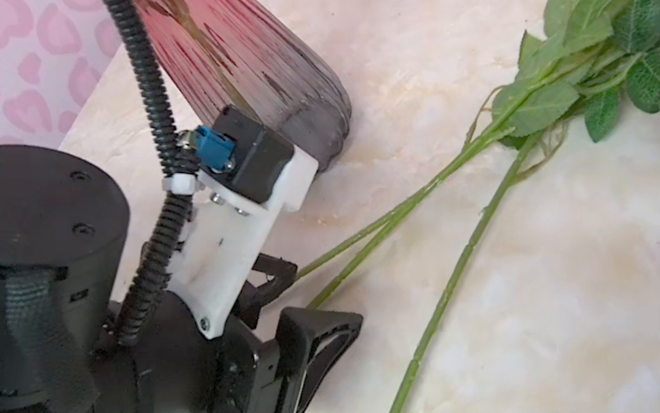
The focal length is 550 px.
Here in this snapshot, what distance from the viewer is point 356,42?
1.567 feet

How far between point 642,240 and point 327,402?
7.57 inches

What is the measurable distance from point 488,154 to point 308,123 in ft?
0.42

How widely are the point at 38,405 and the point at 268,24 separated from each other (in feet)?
0.81

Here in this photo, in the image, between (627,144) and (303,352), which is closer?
(303,352)

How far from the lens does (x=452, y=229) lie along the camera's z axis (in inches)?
13.24

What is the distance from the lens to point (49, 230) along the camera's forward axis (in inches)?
6.67

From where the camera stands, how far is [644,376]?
0.24m

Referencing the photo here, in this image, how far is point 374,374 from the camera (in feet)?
1.05

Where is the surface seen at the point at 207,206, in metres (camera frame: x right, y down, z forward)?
(-0.056, -0.001, 0.263)

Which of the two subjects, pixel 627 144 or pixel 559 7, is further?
pixel 559 7

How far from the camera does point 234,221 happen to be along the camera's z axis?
259mm

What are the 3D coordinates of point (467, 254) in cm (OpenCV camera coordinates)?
(8.0, 2.5, 31.4)

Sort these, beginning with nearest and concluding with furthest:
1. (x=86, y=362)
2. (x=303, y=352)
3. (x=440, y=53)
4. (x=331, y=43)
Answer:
(x=86, y=362) < (x=303, y=352) < (x=440, y=53) < (x=331, y=43)

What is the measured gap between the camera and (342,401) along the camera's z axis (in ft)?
1.06

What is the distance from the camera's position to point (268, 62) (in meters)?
0.36

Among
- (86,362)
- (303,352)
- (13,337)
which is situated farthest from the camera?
(303,352)

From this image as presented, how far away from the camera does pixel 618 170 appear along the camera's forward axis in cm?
29.4

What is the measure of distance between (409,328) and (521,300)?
2.58 inches

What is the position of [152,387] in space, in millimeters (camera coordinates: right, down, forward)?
(-72, 69, 239)

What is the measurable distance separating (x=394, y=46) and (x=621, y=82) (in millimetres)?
197

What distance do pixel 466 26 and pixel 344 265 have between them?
0.647ft

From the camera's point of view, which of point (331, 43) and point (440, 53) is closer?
point (440, 53)
